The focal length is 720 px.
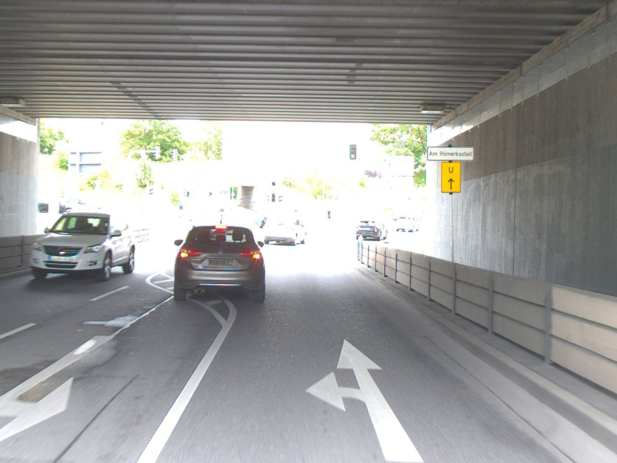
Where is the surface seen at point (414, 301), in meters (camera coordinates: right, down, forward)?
(2.00, 1.27, 13.65)

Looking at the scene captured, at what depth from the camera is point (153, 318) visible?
36.8 feet

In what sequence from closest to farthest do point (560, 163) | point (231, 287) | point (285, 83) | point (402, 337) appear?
point (402, 337) < point (231, 287) < point (560, 163) < point (285, 83)

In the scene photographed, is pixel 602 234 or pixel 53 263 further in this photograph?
pixel 53 263

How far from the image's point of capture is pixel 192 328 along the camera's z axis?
10216 millimetres

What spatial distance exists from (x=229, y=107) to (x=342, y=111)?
3638 mm

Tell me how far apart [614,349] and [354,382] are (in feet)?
7.72

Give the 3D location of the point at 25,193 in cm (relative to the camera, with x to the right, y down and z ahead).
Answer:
(-1000, -129, 2491)

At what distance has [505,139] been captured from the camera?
1728cm

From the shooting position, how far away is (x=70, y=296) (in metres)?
14.0

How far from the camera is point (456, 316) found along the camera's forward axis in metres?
11.3

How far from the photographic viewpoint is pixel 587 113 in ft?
41.3

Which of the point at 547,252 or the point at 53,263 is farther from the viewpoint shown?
the point at 53,263

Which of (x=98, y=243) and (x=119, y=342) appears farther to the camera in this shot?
(x=98, y=243)

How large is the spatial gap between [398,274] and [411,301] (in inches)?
156

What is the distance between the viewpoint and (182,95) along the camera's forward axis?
20.5 meters

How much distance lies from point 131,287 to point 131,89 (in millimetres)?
6116

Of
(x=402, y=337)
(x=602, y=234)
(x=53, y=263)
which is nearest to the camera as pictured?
(x=402, y=337)

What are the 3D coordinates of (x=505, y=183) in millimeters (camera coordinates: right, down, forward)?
(4668, -1086, 17194)

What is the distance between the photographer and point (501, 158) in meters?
17.6

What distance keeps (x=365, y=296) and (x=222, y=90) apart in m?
7.36

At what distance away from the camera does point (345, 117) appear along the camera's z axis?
80.3 ft

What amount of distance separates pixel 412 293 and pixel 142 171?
63314 millimetres
